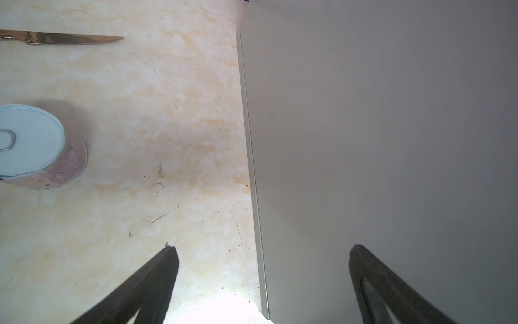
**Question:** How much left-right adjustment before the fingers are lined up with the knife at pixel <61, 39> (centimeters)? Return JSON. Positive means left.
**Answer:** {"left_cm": 30}

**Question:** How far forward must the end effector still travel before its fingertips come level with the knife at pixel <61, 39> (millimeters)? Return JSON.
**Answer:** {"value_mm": 264}

